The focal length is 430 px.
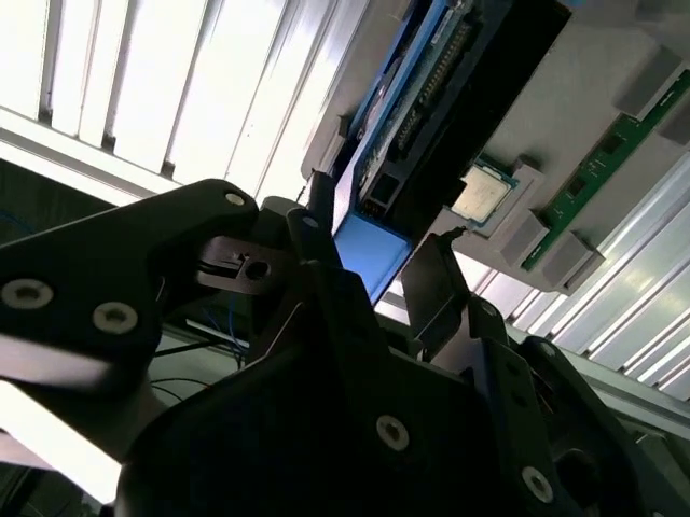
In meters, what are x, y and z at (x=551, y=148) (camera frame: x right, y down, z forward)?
(0.127, -0.066, 0.259)

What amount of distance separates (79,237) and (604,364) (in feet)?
1.318

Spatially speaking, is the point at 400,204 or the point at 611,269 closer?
the point at 400,204

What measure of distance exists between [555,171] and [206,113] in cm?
22.1

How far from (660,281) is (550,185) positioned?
0.127m

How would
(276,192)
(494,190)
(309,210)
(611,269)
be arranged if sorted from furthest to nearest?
(611,269)
(276,192)
(494,190)
(309,210)

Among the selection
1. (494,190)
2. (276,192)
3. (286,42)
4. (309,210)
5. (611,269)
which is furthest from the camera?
(611,269)

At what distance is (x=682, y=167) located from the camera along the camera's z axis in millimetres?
267

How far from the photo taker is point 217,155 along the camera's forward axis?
0.909 feet

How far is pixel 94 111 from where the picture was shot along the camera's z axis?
264 mm

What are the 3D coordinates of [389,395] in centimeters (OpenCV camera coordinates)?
(0.7, 2.3, 6.9)

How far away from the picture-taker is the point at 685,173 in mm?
269

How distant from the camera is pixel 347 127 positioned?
9.85 inches

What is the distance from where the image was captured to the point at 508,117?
25.1 cm

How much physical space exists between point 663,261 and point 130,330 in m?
0.356

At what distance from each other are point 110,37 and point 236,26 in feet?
0.242

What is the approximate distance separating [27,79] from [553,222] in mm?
334

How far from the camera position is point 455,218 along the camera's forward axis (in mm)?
278

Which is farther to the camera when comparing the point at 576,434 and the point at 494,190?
the point at 494,190

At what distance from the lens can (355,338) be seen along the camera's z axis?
0.255 feet

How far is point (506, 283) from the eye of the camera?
0.320 meters

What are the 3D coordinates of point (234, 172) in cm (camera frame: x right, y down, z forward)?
(-7.3, -5.5, 28.3)

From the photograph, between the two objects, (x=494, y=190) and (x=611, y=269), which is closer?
(x=494, y=190)
